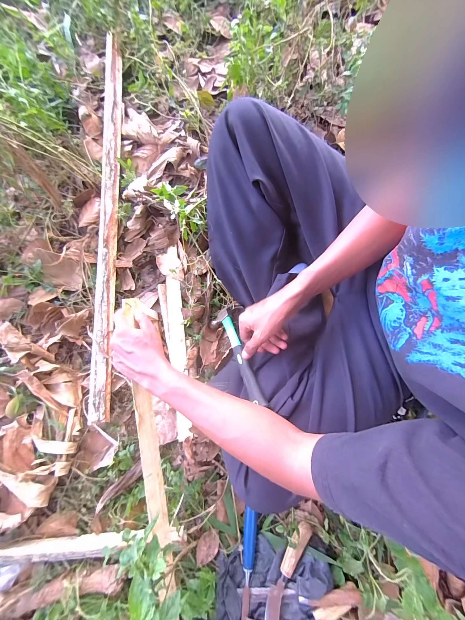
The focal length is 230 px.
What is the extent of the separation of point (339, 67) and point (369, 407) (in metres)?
0.960

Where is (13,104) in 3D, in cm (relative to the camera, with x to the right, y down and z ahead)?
(-48.1, -45.3, 51.5)

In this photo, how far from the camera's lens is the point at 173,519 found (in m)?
0.444

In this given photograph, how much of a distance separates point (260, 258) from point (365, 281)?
196 millimetres

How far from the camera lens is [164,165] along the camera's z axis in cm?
56.3

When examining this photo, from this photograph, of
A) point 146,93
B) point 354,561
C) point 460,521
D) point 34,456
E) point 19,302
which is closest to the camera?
point 460,521

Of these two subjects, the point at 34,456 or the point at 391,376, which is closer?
the point at 391,376

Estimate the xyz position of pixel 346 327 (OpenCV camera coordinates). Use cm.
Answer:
(20.9, 3.3, 43.0)

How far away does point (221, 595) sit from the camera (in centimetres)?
44.0

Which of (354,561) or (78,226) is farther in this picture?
(78,226)

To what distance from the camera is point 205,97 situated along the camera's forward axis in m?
0.608

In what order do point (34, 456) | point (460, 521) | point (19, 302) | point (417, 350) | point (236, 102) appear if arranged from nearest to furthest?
1. point (460, 521)
2. point (417, 350)
3. point (236, 102)
4. point (34, 456)
5. point (19, 302)

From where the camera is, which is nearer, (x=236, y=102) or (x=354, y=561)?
(x=236, y=102)

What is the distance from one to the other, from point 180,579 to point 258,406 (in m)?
0.427

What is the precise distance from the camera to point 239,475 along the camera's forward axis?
34.3cm

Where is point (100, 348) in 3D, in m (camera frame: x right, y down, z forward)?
(-0.302, 0.088, 0.535)

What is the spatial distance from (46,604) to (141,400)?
16.63 inches

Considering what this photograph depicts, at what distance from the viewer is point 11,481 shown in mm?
456

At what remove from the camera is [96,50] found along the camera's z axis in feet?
2.320

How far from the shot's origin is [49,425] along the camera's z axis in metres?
0.509

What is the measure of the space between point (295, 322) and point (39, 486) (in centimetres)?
60.1

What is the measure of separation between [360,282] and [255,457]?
0.336 m

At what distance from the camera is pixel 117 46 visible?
25.28 inches
